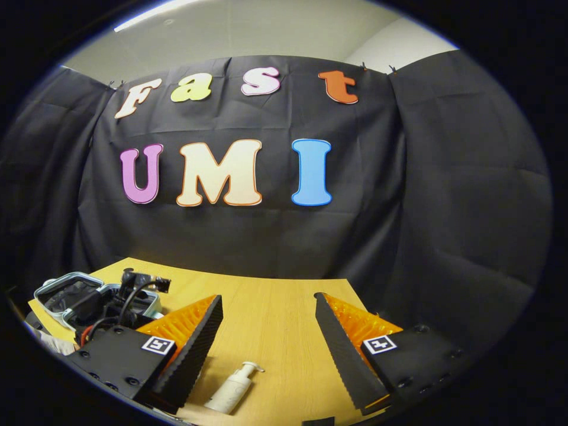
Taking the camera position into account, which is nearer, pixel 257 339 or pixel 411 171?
pixel 257 339

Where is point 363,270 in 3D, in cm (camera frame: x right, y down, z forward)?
(40.6, 32.5, 86.4)

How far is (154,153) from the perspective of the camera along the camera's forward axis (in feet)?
2.596

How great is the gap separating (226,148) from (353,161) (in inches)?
23.85

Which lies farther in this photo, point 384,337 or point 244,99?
point 244,99

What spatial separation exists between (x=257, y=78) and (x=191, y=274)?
1262 mm

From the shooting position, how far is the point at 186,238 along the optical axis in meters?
0.832

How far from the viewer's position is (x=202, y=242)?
0.836 meters

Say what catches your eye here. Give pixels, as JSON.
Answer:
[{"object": "pump bottle", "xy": [232, 388]}, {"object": "suitcase", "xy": [70, 293]}]

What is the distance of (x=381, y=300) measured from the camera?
2.865 feet

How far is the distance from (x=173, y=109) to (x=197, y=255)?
0.947 meters

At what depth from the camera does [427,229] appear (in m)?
0.678

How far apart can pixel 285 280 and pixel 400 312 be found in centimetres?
64.1

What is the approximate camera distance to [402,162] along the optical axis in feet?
2.692

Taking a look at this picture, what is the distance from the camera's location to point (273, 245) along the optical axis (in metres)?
0.851

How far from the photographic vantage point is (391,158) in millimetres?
835

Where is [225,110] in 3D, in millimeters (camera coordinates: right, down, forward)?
(-296, -612, 834)
